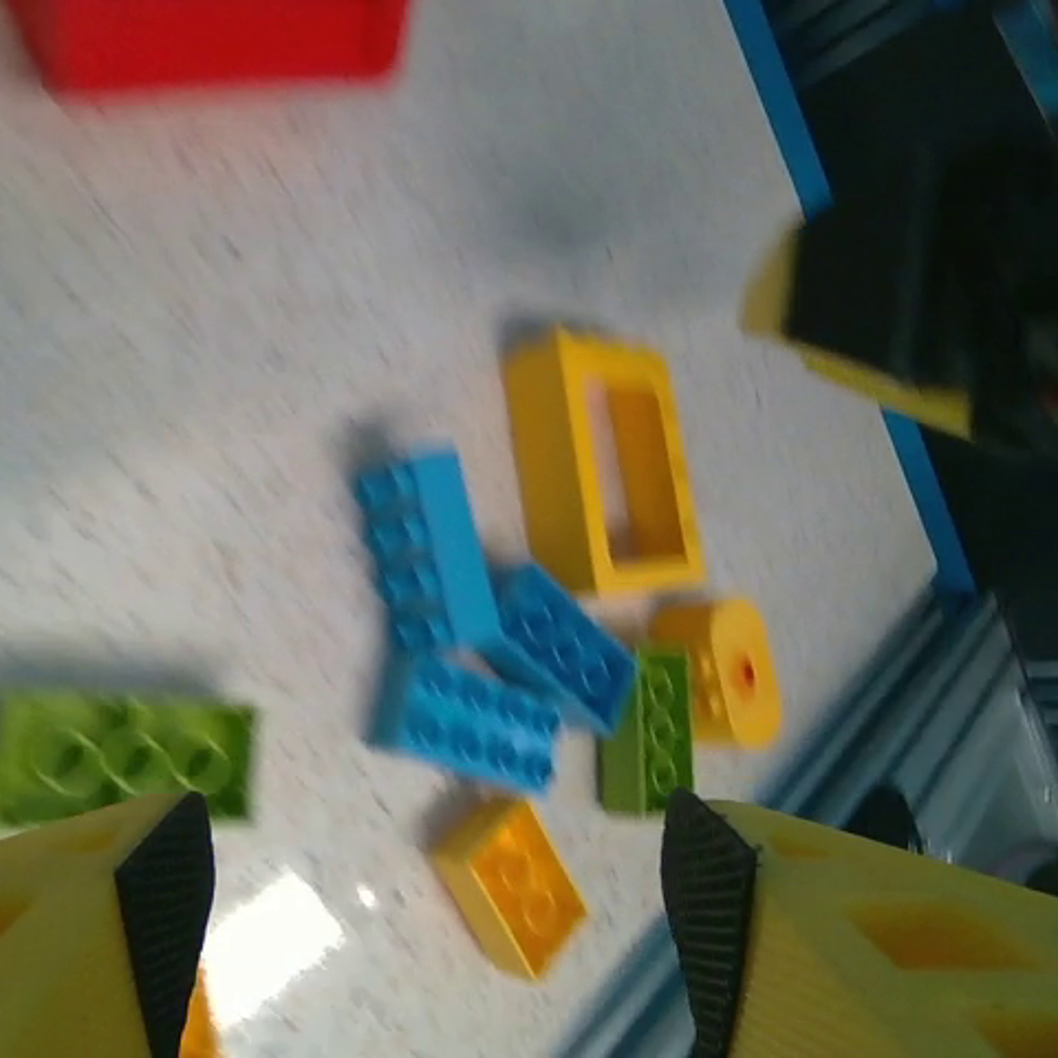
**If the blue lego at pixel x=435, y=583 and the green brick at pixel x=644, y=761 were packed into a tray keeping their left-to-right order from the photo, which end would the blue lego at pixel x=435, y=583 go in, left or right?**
left

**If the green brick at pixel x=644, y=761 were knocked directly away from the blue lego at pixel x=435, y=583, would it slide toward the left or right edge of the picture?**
right

